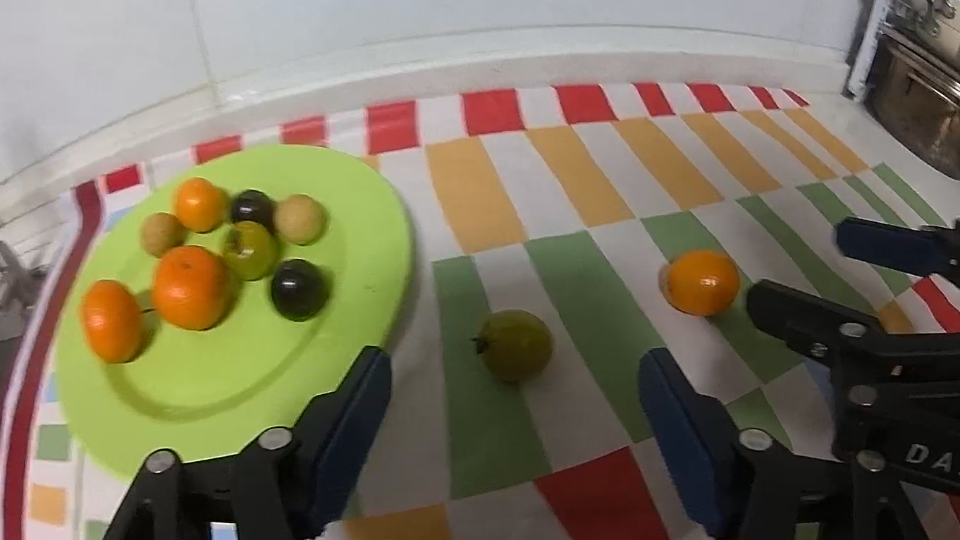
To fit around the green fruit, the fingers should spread 3 cm.
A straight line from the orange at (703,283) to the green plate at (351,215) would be 17 cm long.
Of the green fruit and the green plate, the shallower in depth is the green fruit.
